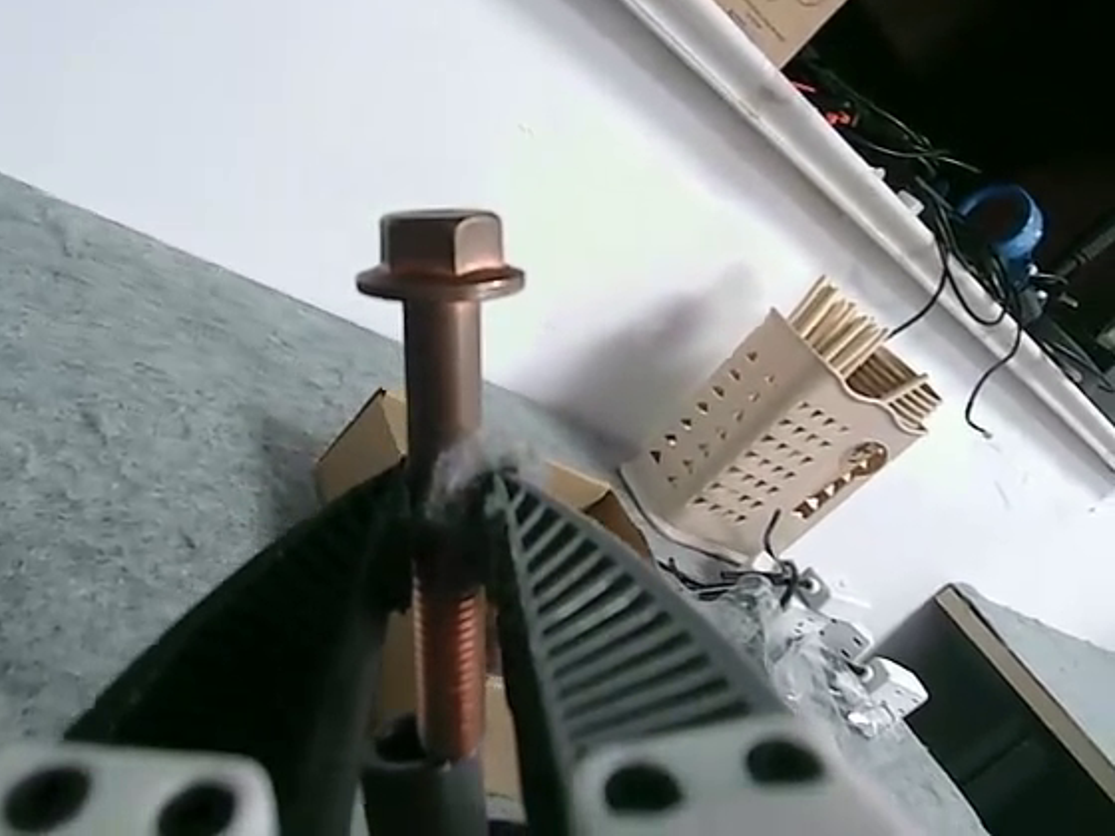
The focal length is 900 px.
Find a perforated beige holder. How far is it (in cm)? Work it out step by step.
Pixel: (797, 420)
Edges: (676, 537), (877, 343)
Apparent size = sqrt((877 - 676)^2 + (537 - 343)^2) = 279 px
Actual size ≈ 19.6 cm
Depth = focal length * actual size / apparent size = 900 * 19.6 / 279 = 63.2 cm
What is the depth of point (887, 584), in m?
0.979
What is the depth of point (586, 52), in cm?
48.5
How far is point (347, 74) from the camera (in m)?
0.444
